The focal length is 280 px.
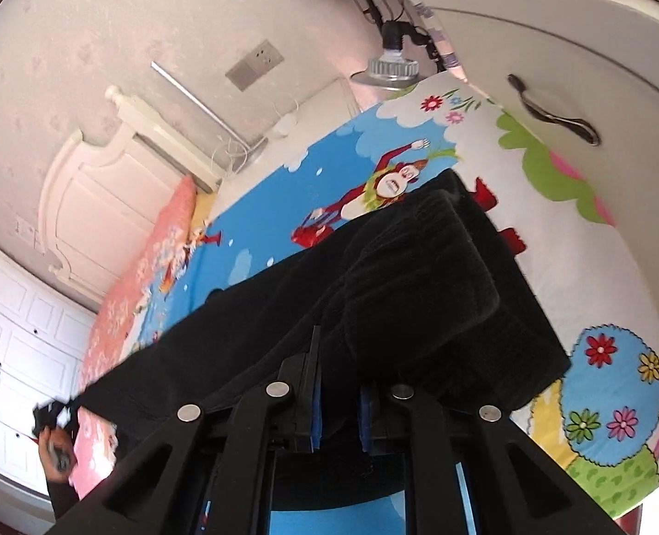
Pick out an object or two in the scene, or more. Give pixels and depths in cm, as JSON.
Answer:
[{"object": "handle", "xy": [552, 116], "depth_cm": 14.3}, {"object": "colourful cartoon sheet", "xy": [289, 199], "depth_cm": 44.2}, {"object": "lamp", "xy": [390, 70], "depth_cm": 47.3}]

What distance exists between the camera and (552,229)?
6.89 inches

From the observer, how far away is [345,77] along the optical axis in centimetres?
74.2

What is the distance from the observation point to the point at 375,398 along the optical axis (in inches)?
3.14

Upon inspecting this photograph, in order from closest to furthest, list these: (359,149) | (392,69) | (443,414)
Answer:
(443,414), (359,149), (392,69)

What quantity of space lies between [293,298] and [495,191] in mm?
210

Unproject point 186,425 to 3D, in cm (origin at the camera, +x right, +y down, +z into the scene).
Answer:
(-3.9, 4.3, 6.2)

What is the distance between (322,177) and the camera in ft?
1.36

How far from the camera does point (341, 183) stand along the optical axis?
376 millimetres

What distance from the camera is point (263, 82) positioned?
738 mm

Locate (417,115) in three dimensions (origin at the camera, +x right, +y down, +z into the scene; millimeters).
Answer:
(124, -217, 350)

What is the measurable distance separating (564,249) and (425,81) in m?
0.37

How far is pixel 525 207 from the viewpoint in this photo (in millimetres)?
199

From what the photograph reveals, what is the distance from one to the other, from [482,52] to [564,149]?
144 mm

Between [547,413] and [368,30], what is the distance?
0.93 m

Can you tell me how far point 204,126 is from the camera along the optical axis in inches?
32.78

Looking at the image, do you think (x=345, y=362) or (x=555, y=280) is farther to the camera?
(x=555, y=280)

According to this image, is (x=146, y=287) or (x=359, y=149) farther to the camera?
(x=146, y=287)
